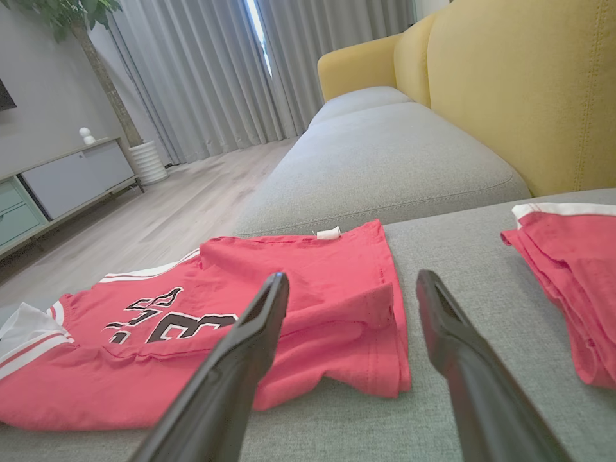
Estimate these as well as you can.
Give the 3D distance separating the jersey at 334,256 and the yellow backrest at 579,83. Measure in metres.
Best guess: 0.41 m.
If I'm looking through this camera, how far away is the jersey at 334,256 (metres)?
It's 0.32 m away.
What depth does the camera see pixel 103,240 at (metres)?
Somewhere near 2.03 m.
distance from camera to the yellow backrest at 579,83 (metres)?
I'd say 0.39 m.
